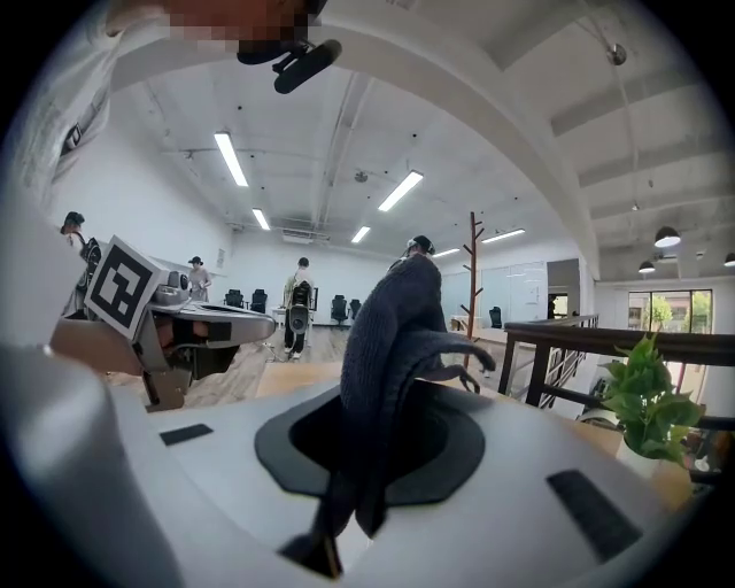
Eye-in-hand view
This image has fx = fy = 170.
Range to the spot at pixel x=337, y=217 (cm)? 492.6 cm
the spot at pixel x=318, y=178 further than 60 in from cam Yes
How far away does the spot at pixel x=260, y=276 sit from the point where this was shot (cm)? 484.2 cm
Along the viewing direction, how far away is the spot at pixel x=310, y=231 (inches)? 194.7 in
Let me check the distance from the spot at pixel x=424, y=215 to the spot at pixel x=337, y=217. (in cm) 256.0 cm
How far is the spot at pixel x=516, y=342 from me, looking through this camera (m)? 0.602 m
